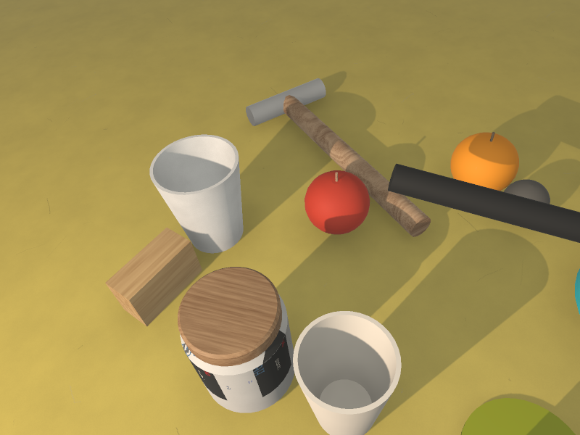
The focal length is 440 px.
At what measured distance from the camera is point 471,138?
0.456 meters

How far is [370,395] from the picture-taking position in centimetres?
34.2

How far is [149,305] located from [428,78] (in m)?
0.485

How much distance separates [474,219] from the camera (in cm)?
45.7

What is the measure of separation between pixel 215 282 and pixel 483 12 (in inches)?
27.37

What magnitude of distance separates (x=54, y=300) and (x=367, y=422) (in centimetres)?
32.1

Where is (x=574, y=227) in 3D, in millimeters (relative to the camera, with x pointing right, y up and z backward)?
(205, -7, -320)

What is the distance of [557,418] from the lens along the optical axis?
323 mm

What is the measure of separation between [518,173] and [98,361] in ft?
1.532

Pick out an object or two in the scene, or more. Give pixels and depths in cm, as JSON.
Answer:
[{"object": "block", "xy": [155, 276], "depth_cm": 38.8}, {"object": "cup", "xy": [346, 370], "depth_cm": 34.6}, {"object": "jar", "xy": [238, 338], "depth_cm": 28.3}]

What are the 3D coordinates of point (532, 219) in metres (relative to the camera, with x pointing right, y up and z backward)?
(0.177, -0.001, -0.324)

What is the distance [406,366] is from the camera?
362mm

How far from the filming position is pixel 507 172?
43.7 centimetres

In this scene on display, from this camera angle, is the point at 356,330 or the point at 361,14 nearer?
the point at 356,330

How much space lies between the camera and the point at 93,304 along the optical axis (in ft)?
1.405

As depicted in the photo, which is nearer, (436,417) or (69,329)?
(436,417)

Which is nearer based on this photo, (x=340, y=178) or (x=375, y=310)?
(x=375, y=310)

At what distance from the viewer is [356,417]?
264 mm
